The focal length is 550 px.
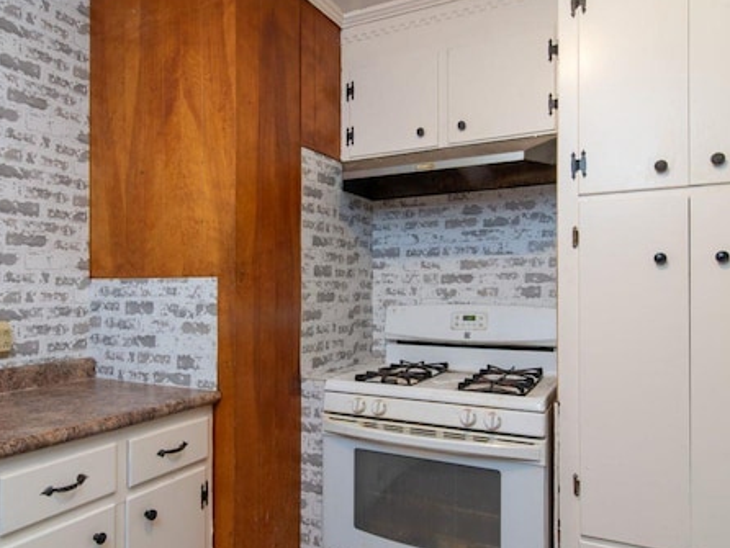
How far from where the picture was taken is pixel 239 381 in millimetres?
1975

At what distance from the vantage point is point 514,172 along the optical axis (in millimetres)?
2343

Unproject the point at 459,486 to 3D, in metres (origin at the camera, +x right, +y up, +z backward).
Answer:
(0.33, -0.75, -1.97)

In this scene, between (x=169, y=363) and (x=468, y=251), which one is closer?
(x=169, y=363)

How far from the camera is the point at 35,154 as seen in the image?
2.06 meters

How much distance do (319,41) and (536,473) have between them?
2.00 meters

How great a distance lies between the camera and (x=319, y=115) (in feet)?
8.23

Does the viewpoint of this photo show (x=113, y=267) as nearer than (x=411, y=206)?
Yes

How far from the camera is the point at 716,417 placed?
1.68m

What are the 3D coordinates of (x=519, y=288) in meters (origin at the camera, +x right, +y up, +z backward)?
(0.72, -0.07, -2.59)

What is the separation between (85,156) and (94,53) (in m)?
0.44

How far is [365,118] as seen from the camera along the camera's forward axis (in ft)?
8.56

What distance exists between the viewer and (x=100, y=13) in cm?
224

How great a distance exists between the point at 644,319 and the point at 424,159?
1.04m

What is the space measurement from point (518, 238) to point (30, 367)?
6.94ft

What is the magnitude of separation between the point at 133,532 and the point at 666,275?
1.84m

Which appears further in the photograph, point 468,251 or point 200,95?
point 468,251

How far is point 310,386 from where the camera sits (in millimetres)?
2302

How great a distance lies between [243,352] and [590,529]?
1.30m

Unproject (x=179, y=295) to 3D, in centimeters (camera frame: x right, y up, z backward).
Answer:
(-70, -8, -204)

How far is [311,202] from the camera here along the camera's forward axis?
2421mm
